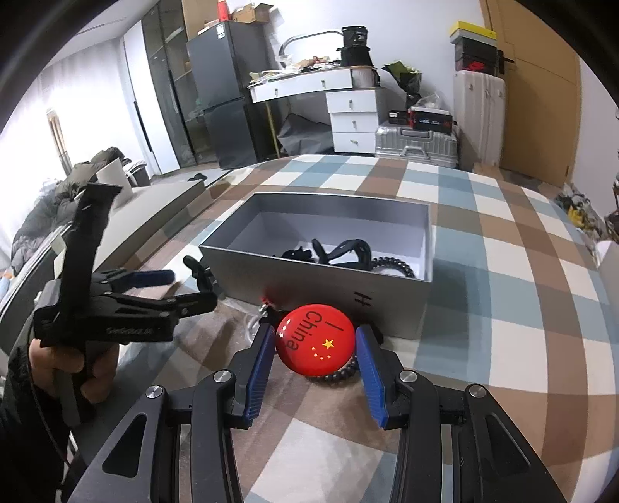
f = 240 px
Camera-wise, the spot at (175, 124) or the checked cloth near (503, 329), which is closer? Reply in plain English.

Of the spot at (175, 124) and the checked cloth near (503, 329), the camera is closer to the checked cloth near (503, 329).

In this picture, how far from the camera is the grey box near (310, 282)? Use mm. Reply in plain English.

Measured from the camera, the grey box near (310, 282) is 162 mm away.

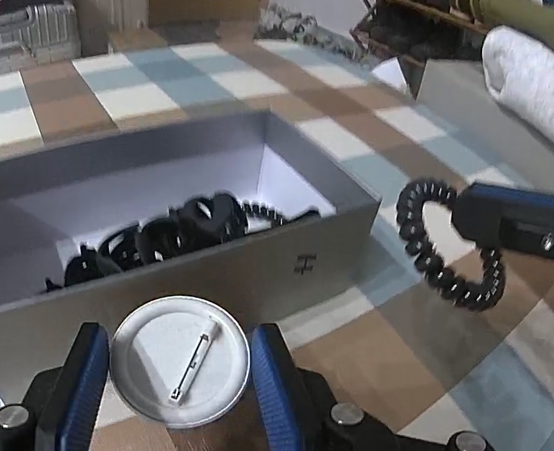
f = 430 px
Camera-wise, the grey box near (13, 312) or the spot at (248, 445), which is closer? Reply in plain English.

Of the grey box near (13, 312) and the spot at (248, 445), the camera is closer to the grey box near (13, 312).

In this picture, how far from the camera is the round pin badge near (180, 362)? Use mm. Reply in plain English.

Measured from the camera, the round pin badge near (180, 362) is 119 mm away.

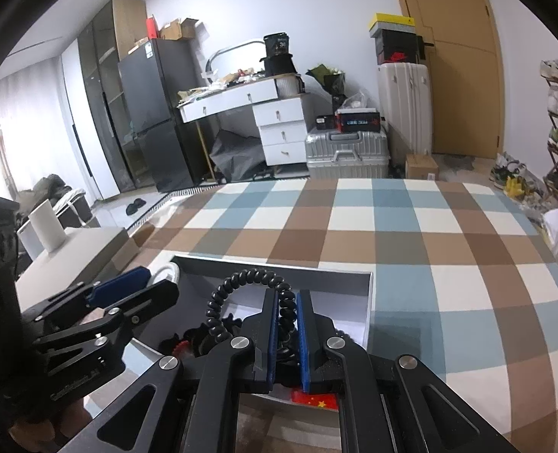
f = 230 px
Camera-wise, the spot at (165, 297) or the beige box near (91, 246), which is closer? Reply in plain English.

Of the spot at (165, 297) and the beige box near (91, 246), the camera is closer to the spot at (165, 297).

In this picture, how far from the camera is the spot at (375, 345)? Use mm. Reply in plain English.

Measured from the camera, the spot at (375, 345) is 162 mm away.

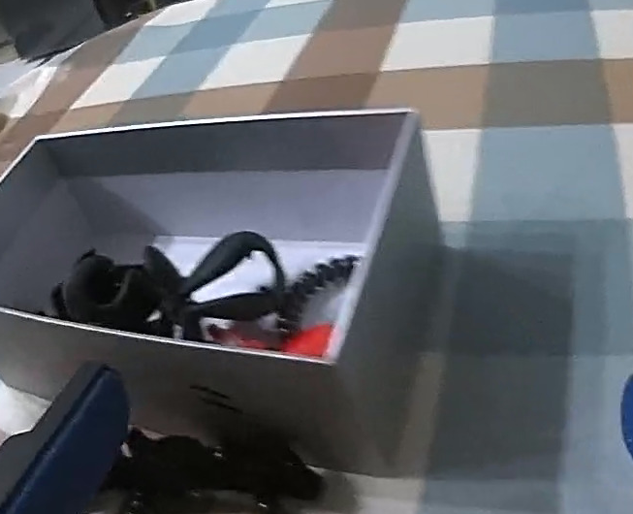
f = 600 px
Camera-wise, the spot at (72, 442) or the spot at (296, 349), which is closer? Reply in plain English.

Of the spot at (72, 442) and the spot at (296, 349), the camera is closer to the spot at (72, 442).

In this picture, how far from the camera is the spot at (197, 187)? Use mm. Reply in plain English.

Measured from the camera, the spot at (197, 187) is 244 mm away.

